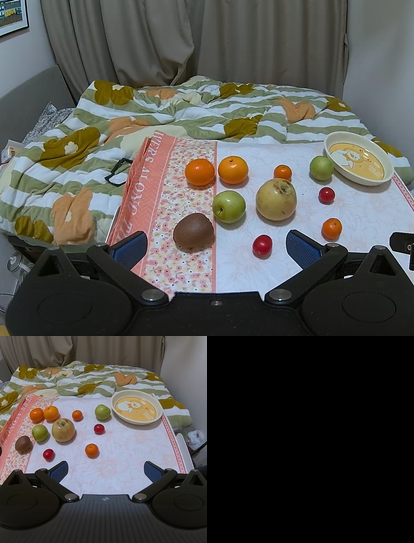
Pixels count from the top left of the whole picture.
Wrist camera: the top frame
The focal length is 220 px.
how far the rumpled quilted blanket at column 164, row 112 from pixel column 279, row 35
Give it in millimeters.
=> 978 mm
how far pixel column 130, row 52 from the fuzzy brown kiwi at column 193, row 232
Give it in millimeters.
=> 1396 mm
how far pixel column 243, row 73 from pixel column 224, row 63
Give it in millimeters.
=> 161 mm
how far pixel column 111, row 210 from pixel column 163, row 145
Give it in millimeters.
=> 297 mm
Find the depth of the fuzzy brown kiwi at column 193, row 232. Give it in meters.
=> 0.313 m
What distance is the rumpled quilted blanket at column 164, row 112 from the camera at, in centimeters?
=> 106.8 cm
